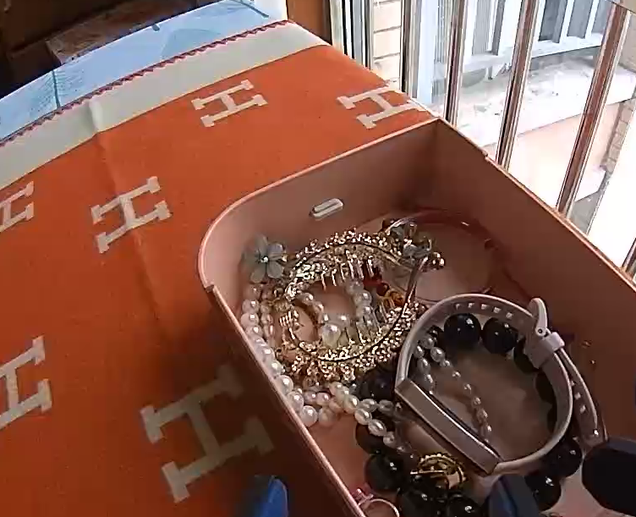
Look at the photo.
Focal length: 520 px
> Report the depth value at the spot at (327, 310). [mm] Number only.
223
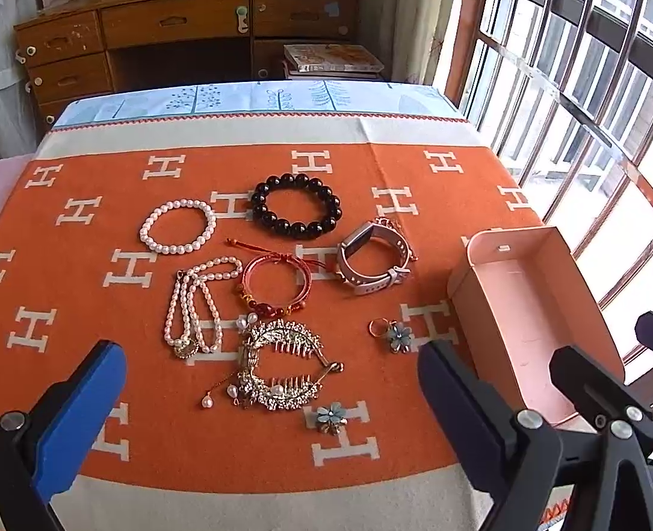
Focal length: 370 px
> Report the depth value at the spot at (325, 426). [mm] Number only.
243
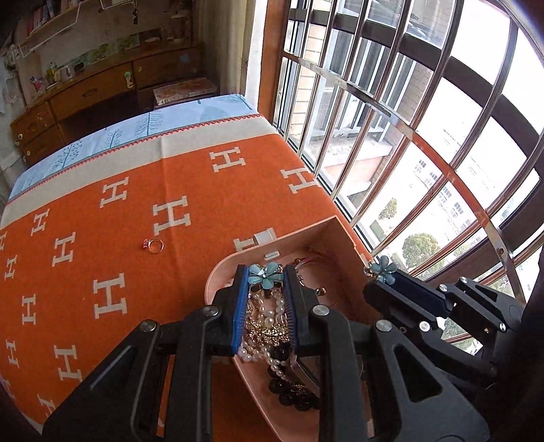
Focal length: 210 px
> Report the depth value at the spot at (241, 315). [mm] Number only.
83
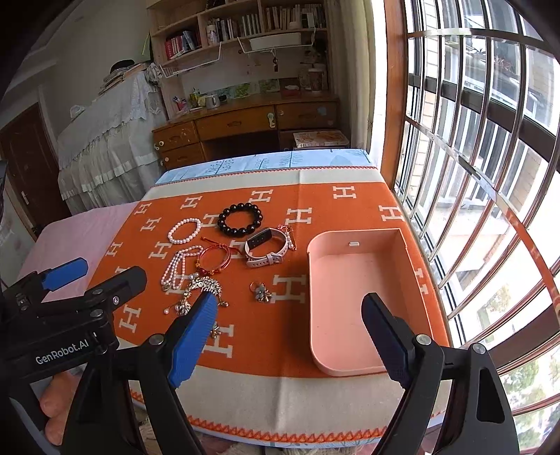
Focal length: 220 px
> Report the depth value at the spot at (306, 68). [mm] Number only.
1148
